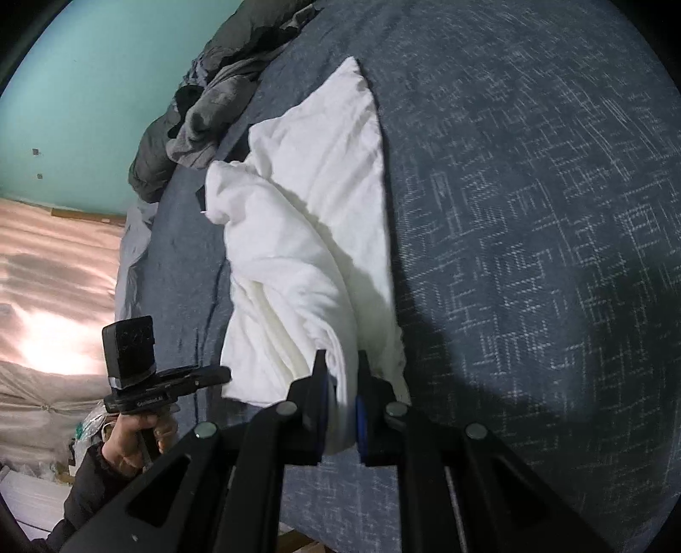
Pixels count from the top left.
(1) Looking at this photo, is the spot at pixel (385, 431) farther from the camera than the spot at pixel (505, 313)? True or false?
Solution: false
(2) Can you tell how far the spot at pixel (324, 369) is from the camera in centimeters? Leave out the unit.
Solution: 11.9
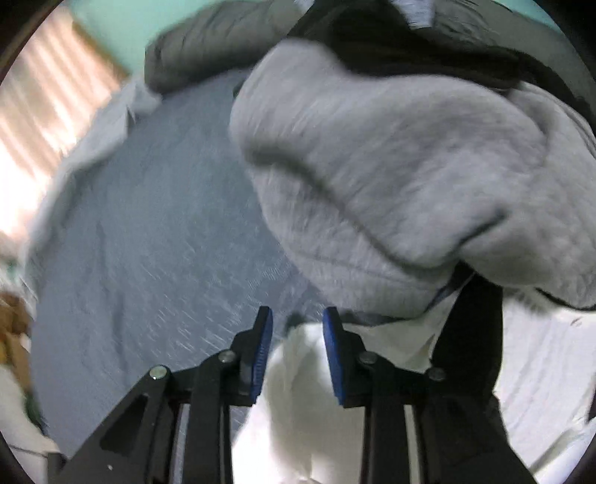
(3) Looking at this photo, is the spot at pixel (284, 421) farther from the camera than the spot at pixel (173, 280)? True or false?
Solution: false
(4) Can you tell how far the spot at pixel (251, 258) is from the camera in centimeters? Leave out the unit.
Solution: 19.9
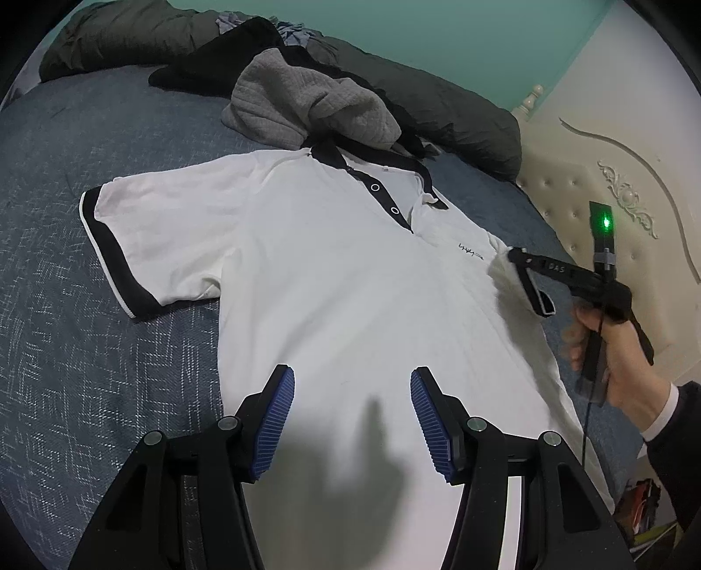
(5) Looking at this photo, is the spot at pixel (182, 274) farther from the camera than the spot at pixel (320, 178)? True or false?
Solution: false
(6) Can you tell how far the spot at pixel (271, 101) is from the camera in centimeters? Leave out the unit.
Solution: 32.2
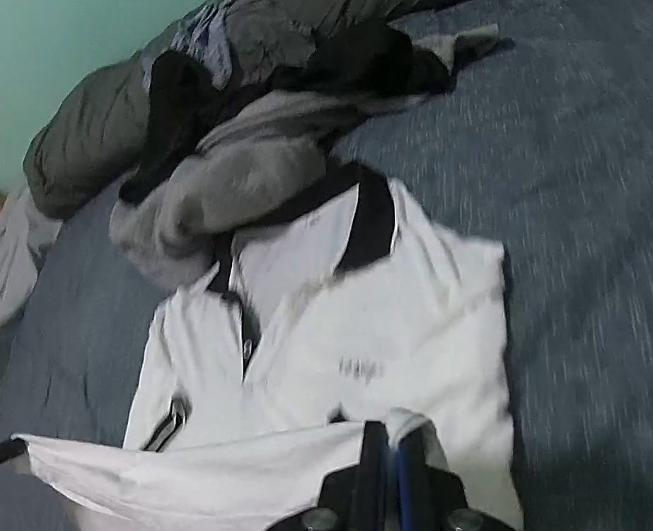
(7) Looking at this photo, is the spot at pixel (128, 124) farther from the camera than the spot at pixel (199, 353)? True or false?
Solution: true
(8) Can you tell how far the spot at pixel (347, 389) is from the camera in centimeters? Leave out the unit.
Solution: 36.3
